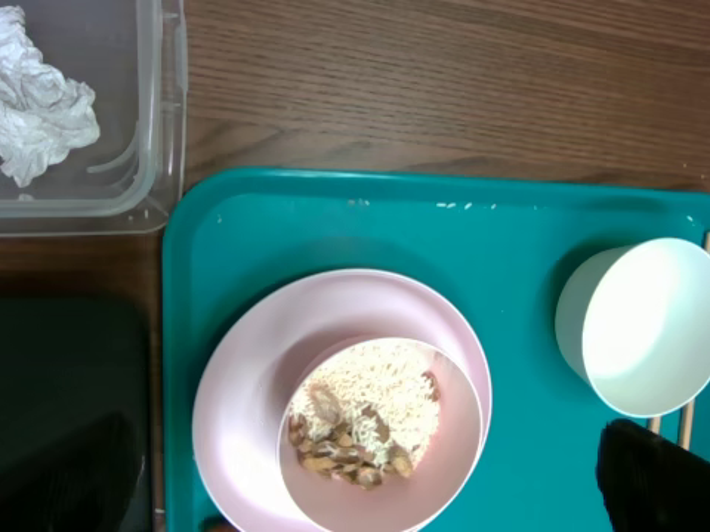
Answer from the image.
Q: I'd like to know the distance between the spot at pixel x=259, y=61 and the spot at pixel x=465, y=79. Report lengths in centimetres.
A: Approx. 12.9 centimeters.
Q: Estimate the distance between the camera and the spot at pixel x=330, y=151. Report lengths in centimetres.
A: Approx. 29.3 centimeters.
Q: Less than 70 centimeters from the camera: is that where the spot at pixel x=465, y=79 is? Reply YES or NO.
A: YES.
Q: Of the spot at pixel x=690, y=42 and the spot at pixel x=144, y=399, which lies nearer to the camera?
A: The spot at pixel x=144, y=399.
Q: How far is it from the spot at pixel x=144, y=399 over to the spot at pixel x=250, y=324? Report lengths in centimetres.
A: Approx. 7.9 centimeters.
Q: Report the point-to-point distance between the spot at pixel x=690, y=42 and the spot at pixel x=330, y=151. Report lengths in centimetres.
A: Approx. 28.1 centimeters.
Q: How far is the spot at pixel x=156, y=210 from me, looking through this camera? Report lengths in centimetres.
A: Approx. 27.1 centimeters.
